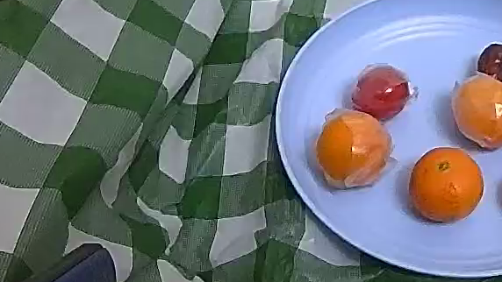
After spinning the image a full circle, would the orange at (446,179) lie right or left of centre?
right
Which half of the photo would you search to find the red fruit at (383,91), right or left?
right
